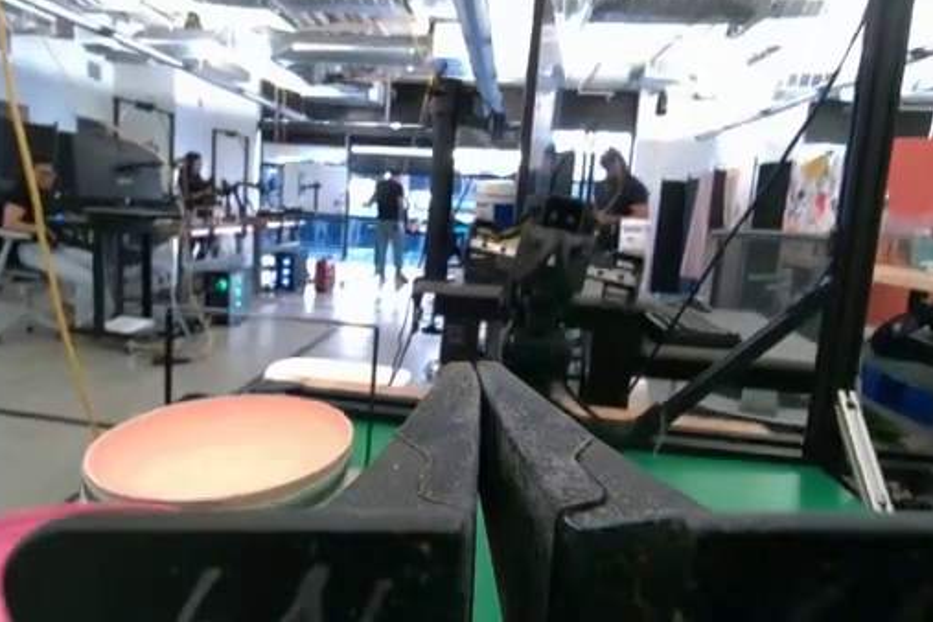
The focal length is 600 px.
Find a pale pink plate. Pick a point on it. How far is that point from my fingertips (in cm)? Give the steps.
Where the fingertips would meet: pixel (477, 400), depth ~ 11.0 cm
Pale pink plate: pixel (219, 451), depth ~ 50.2 cm
Forward = object depth - fingertip depth = 50.2 - 11.0 = 39.2 cm
Right of the fingertips ~ -18.1 cm
Down from the fingertips ~ 11.2 cm
Total distance = sqrt(forward**2 + right**2 + down**2) = sqrt(39.2**2 + (-18.1)**2 + 11.2**2) = 44.6 cm
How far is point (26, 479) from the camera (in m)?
2.354
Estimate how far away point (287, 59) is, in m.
5.488
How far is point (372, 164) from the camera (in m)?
5.596
